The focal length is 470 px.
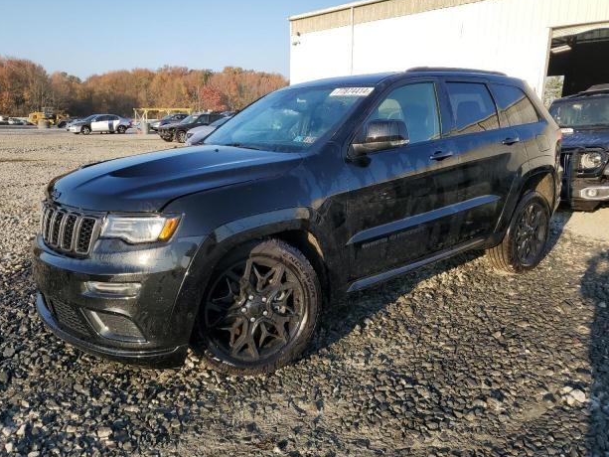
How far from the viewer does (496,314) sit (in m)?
3.62

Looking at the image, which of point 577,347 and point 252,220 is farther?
point 577,347

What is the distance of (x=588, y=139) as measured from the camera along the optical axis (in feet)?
21.8

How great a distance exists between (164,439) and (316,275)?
3.91 ft

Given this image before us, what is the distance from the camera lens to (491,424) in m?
2.35

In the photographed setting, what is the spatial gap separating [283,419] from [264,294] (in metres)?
0.68

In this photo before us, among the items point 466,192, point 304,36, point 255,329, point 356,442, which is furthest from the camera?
point 304,36

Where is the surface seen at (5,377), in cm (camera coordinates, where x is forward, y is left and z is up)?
(273, 175, -87)

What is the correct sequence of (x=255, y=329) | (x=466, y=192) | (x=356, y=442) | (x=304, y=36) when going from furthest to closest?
(x=304, y=36) → (x=466, y=192) → (x=255, y=329) → (x=356, y=442)

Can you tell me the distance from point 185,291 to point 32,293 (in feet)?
7.54

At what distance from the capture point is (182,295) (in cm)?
236

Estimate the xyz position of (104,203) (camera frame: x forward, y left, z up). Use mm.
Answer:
(2398, 1026, 130)

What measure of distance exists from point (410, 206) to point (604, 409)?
159 cm

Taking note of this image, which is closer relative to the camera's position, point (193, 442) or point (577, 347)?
point (193, 442)

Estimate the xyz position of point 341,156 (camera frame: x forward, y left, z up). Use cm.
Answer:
(293, -23, 45)

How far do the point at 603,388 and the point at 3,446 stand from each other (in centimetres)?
308

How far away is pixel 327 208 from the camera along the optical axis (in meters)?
2.81

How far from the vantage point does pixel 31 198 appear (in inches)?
324

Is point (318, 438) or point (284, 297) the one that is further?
point (284, 297)

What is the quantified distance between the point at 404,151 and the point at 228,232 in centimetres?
148

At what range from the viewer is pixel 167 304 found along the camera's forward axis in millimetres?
2334

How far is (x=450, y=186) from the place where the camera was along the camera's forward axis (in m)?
3.56

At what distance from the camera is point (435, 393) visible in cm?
260
